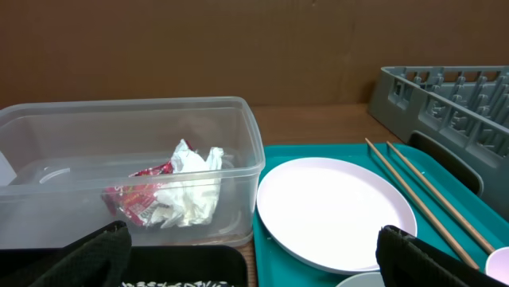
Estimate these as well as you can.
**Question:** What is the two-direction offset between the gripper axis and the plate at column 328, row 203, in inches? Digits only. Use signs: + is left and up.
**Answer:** [-3.7, -5.6]

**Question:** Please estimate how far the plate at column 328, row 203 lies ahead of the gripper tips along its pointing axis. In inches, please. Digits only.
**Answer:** 7.7

